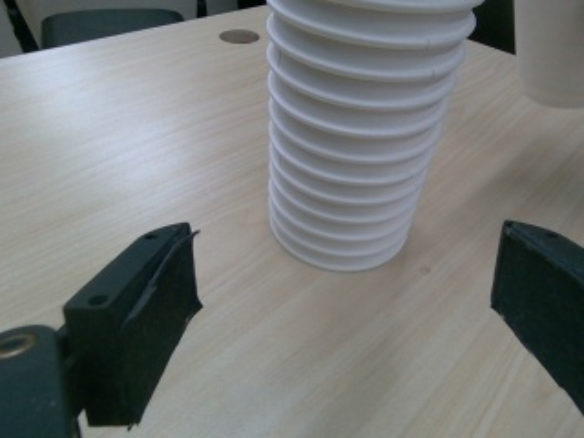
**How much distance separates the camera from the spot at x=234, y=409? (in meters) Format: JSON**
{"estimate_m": 0.172}

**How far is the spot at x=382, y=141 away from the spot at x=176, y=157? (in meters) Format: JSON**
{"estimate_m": 0.182}

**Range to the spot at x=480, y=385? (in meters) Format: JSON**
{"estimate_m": 0.182}

